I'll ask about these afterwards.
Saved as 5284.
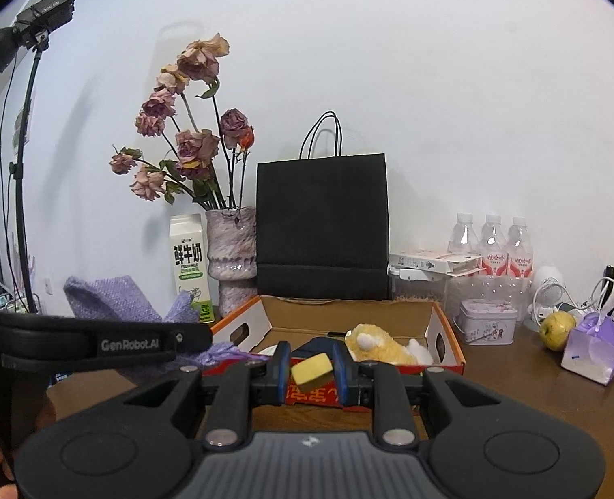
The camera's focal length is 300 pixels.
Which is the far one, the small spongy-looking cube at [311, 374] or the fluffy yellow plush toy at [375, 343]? For the small spongy-looking cube at [311, 374] versus the fluffy yellow plush toy at [375, 343], the deeper object is the fluffy yellow plush toy.
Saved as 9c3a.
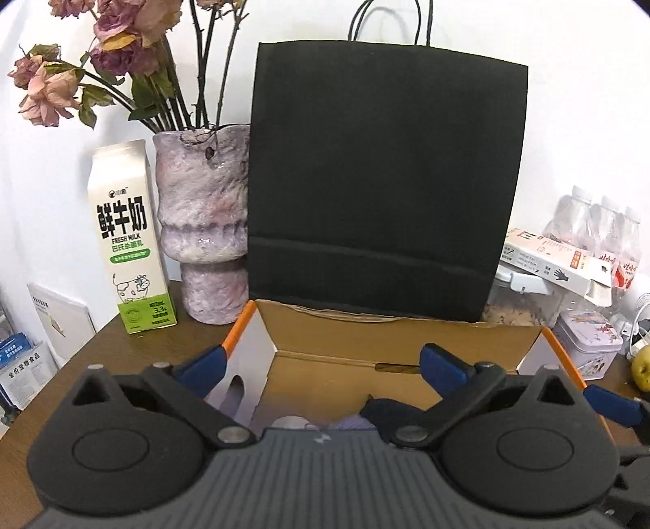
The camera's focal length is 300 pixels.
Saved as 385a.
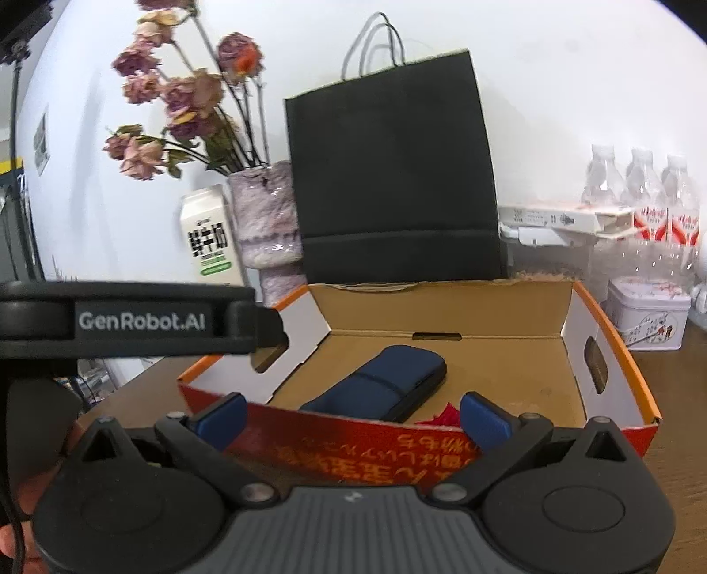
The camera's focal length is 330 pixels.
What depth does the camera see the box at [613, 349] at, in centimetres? Measured from the camera, the box at [613, 349] is 18.6 cm away.
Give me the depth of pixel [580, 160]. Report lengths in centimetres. The z-distance from the camera to pixel [580, 160] is 32.9 cm.
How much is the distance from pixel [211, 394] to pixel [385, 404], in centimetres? The direct distance between pixel [211, 394] and pixel [385, 404] works out to 13.0 cm.
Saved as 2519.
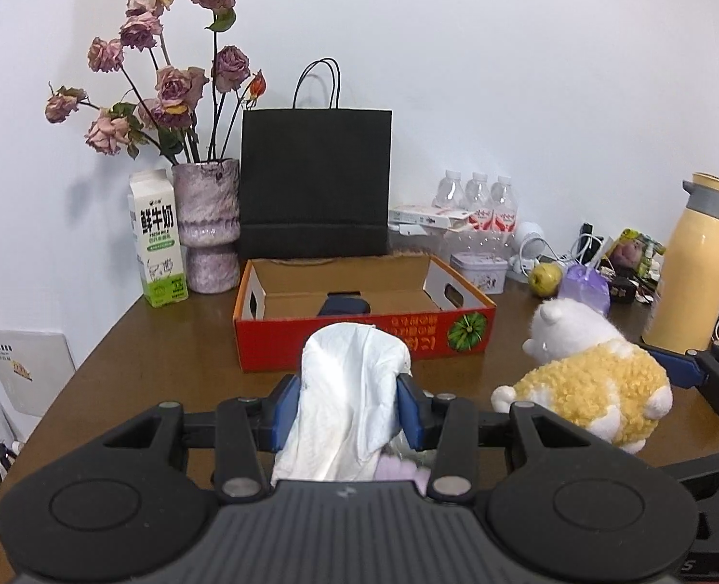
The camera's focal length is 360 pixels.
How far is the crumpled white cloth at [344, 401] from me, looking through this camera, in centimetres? By my estimate, the crumpled white cloth at [344, 401] is 13.8 cm from the camera.
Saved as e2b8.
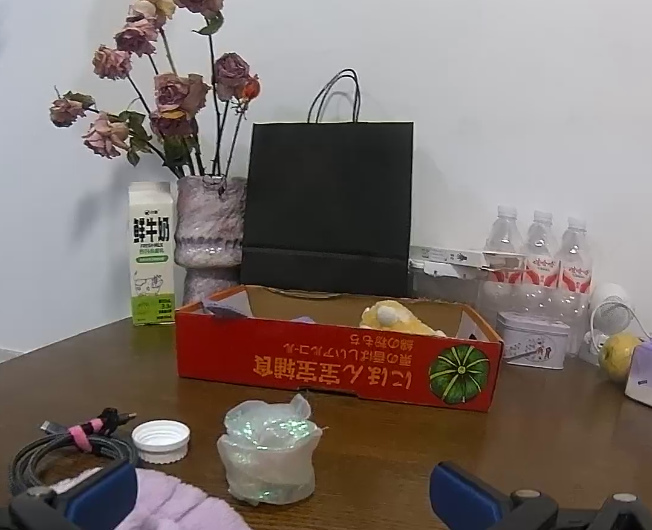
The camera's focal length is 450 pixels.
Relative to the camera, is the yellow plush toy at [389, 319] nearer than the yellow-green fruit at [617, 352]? yes
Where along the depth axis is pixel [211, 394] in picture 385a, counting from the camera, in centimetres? Pixel [211, 394] in picture 385a is at a depth of 21.7 cm.
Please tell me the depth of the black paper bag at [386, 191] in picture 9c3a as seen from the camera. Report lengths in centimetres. Relative to the camera, the black paper bag at [386, 191] in picture 9c3a sits at a depth of 26.4 cm.
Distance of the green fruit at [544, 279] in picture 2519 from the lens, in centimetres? The camera sees the green fruit at [544, 279] in picture 2519 at a depth of 64.7 cm.
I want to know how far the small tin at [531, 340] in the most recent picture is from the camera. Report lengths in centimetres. Relative to the camera, the small tin at [531, 340] in the most recent picture sits at a depth of 59.1 cm.
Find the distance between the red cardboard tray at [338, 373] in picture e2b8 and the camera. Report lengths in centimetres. From the lens, the red cardboard tray at [338, 373] in picture e2b8 is about 42.8 cm away.
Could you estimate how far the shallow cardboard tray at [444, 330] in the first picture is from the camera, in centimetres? Along the camera's viewing axis, the shallow cardboard tray at [444, 330] in the first picture is 38.8 cm out.
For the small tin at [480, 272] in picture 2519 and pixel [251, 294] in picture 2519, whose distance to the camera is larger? Out of the small tin at [480, 272] in picture 2519 and pixel [251, 294] in picture 2519, the one further from the camera is the small tin at [480, 272] in picture 2519.
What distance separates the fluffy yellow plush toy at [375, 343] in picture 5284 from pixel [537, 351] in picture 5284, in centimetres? The 3D distance between the fluffy yellow plush toy at [375, 343] in picture 5284 and pixel [537, 351] in picture 5284 comes to 34.3 cm.
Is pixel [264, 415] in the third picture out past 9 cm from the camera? yes
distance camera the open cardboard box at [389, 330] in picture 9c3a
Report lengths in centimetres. From the lens, the open cardboard box at [389, 330] in picture 9c3a is about 30.2 cm away.
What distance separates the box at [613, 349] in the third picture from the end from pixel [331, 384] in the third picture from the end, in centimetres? The real-world distance between the box at [613, 349] in the third picture from the end and pixel [331, 384] in the third picture from the end is approximately 26.7 cm.
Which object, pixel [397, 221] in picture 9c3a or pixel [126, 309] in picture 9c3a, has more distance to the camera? Between pixel [397, 221] in picture 9c3a and pixel [126, 309] in picture 9c3a, the greater distance from the camera belongs to pixel [126, 309] in picture 9c3a.
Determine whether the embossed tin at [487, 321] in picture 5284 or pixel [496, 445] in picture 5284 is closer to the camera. Of the embossed tin at [487, 321] in picture 5284 and pixel [496, 445] in picture 5284, the lower depth value goes to pixel [496, 445] in picture 5284.
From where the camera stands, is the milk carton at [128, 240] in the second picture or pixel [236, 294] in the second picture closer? Checking the milk carton at [128, 240] in the second picture against pixel [236, 294] in the second picture, the one with less depth is the milk carton at [128, 240] in the second picture.
